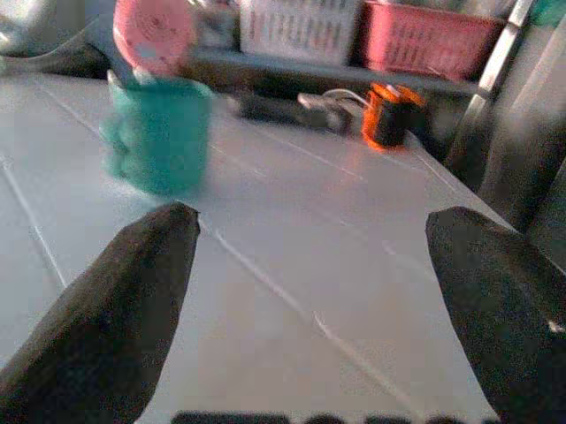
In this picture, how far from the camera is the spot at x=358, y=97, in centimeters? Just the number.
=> 67.1
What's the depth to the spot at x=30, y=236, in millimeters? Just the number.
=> 252
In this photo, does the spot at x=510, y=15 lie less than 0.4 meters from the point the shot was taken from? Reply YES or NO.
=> NO.
